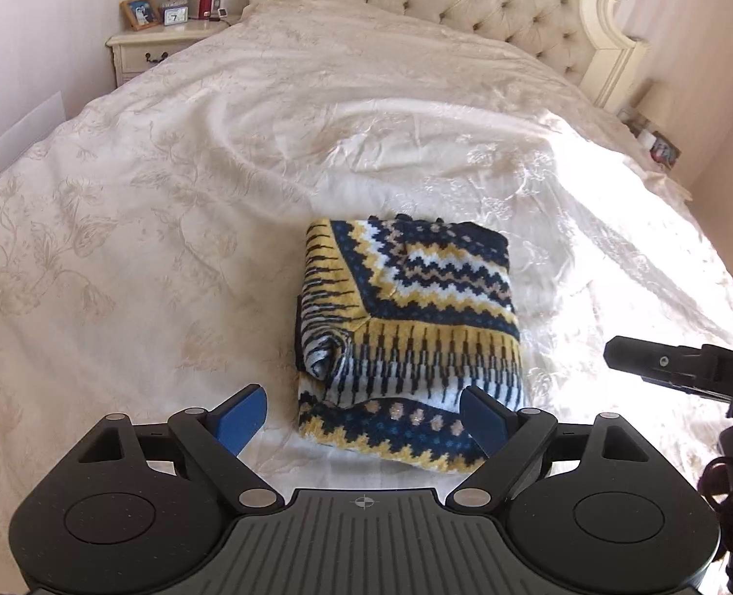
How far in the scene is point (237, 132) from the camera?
1.407ft

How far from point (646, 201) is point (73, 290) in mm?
1110

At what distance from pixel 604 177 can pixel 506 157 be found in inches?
12.95

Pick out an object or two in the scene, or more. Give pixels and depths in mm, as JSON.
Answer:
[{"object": "bedside table", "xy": [154, 47], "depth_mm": 965}, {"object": "cream bedspread", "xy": [173, 202], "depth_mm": 322}, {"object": "tufted headboard", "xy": [490, 12], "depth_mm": 1074}, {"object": "small knitted sweater", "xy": [407, 318], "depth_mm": 300}]

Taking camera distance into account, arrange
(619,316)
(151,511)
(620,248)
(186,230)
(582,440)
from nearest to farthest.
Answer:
(151,511) < (582,440) < (186,230) < (619,316) < (620,248)

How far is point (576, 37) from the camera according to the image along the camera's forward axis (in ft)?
3.574

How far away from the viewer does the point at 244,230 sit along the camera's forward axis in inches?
13.39

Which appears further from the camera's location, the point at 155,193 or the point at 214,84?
the point at 214,84

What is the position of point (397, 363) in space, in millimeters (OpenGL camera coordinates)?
(23, -50, -271)

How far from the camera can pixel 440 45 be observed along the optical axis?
950mm

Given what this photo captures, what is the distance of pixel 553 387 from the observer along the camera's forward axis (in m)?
0.326

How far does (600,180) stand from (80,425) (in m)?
0.946

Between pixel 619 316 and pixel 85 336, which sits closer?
pixel 85 336

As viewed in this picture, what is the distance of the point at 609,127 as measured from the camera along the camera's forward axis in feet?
3.527

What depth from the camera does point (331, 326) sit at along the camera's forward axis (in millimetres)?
274

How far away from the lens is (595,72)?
3.959 ft

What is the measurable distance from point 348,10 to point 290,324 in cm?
119.7

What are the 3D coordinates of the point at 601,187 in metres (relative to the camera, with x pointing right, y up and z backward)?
(0.509, 0.246, -0.645)
